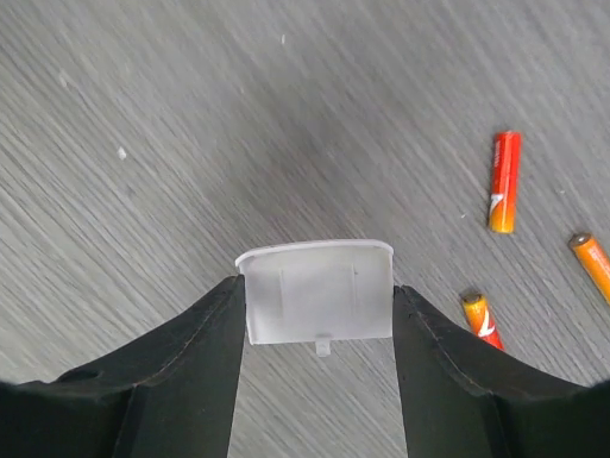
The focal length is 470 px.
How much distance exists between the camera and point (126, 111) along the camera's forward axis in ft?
0.61

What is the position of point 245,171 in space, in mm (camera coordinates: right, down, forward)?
(-24, -23, 192)

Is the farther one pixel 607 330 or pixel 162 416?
pixel 607 330

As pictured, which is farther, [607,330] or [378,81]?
[607,330]

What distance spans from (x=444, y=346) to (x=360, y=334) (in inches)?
2.53

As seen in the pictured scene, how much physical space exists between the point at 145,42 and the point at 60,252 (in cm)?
9.0

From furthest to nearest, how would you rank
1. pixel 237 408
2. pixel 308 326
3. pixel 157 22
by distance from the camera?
pixel 237 408, pixel 157 22, pixel 308 326

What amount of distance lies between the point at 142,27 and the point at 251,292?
0.11 meters

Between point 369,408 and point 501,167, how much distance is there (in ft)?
0.40

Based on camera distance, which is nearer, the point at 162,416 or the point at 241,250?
the point at 162,416

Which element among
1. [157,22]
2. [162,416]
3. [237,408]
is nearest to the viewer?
[162,416]

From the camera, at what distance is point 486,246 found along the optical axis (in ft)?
0.68

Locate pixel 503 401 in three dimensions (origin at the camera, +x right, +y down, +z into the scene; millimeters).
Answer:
(23, 20, 53)

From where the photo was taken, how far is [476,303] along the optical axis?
0.20m

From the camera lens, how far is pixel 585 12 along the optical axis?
0.638 ft

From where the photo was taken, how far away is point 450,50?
19.2cm

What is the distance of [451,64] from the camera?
19.3cm

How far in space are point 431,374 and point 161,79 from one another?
15.2 cm

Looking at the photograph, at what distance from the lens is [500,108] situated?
0.647ft

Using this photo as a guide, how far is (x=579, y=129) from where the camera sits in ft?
0.66

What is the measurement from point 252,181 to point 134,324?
77mm

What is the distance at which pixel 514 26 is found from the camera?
19.3 cm

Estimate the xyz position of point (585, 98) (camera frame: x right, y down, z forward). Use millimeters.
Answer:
(125, -58, 200)
